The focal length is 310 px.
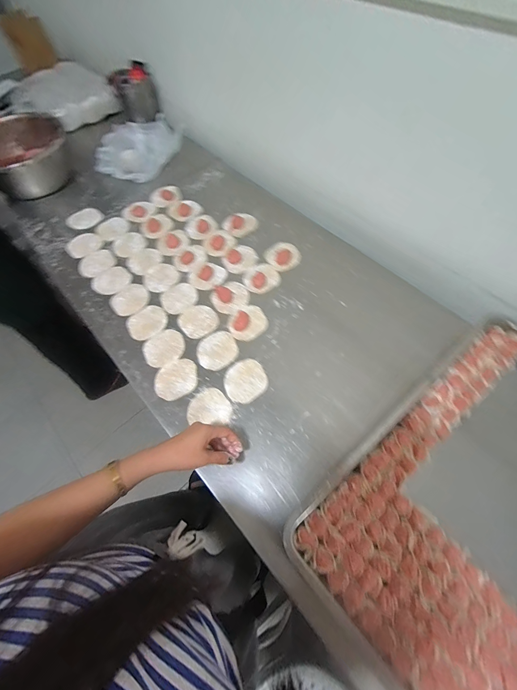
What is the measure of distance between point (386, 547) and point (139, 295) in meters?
0.691

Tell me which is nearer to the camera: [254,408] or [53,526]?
[53,526]

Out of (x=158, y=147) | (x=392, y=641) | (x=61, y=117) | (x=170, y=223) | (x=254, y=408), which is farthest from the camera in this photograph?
(x=61, y=117)

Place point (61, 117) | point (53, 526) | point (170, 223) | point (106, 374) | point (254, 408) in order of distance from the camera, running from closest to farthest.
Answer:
point (53, 526) < point (254, 408) < point (170, 223) < point (61, 117) < point (106, 374)

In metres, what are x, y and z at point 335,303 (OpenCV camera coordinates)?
(0.174, -0.095, 0.697)

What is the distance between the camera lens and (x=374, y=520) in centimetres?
46.6

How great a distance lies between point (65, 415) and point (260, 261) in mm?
1343

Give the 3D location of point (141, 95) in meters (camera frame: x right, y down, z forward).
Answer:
(-0.375, -0.801, 0.989)

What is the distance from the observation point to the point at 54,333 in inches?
57.01

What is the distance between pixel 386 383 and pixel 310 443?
17.6cm

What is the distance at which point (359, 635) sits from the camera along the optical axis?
409mm

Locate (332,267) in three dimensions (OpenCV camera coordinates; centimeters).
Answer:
(18.6, -19.6, 77.6)

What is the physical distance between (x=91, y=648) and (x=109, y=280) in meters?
0.727

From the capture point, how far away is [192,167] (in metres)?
0.973

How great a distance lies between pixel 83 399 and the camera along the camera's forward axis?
1521 millimetres

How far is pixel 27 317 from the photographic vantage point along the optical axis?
4.686 ft

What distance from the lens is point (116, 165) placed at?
3.064 ft

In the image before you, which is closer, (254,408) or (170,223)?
(254,408)

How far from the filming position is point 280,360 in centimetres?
63.1

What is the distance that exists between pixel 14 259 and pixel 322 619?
5.254 ft

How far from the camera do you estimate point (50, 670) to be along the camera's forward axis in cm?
15.6

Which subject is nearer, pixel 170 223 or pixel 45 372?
pixel 170 223

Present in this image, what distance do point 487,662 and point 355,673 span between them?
0.547 feet
